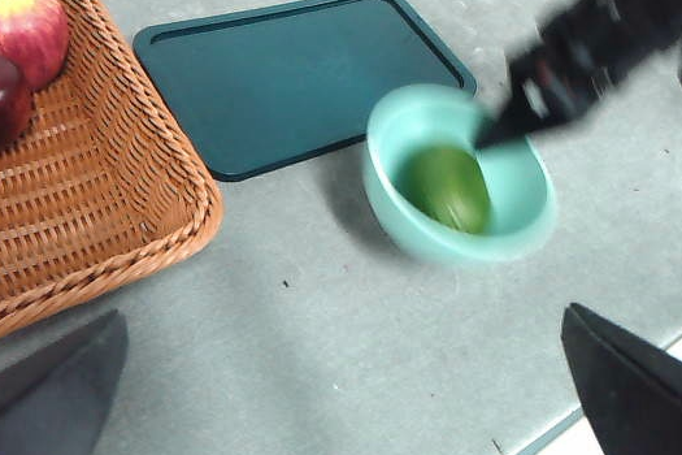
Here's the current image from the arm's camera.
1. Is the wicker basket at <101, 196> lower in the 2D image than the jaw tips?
No
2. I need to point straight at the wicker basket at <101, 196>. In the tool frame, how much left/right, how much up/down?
Left by 0.157 m; down by 0.070 m
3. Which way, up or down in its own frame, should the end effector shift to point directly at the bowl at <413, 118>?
Down
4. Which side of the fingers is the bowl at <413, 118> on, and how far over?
Right by 0.045 m
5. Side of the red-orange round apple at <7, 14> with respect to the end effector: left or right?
Left
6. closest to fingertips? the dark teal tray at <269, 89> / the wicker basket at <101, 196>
The wicker basket
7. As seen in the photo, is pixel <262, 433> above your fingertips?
No
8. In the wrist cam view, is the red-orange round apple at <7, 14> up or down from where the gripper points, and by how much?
Up by 0.040 m
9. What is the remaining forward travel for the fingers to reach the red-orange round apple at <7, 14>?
About 0.268 m
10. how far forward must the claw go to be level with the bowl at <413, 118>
About 0.293 m
